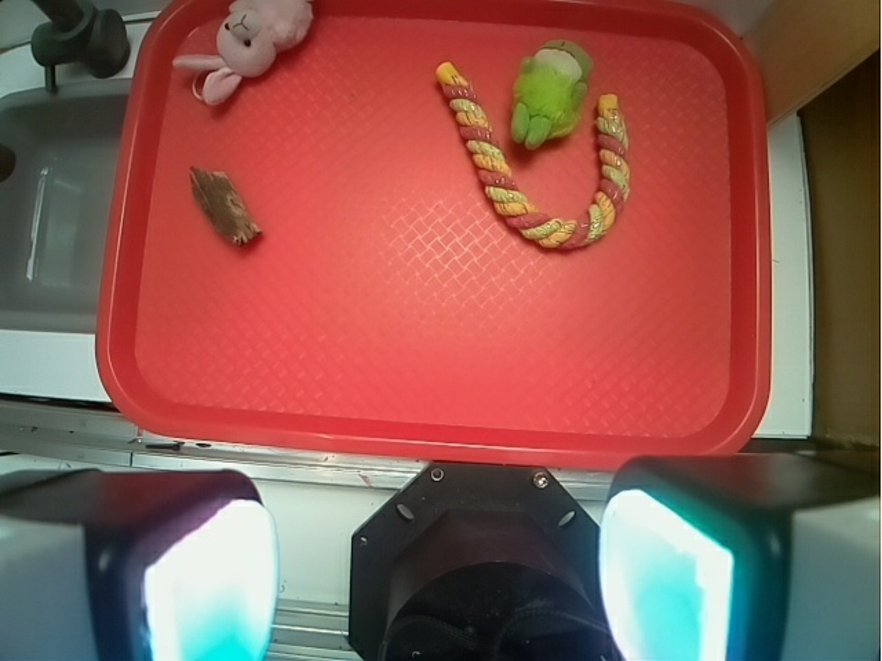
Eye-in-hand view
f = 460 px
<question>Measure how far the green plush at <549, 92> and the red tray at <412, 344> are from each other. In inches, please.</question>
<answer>6.6 in</answer>
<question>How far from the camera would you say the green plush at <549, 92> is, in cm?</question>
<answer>25.8 cm</answer>
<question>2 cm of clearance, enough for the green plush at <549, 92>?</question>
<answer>No</answer>
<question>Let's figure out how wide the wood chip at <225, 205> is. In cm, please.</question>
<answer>2.5 cm</answer>
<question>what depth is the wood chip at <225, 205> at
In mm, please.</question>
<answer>273 mm</answer>
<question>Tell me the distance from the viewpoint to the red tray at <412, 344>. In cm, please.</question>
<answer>27.8 cm</answer>
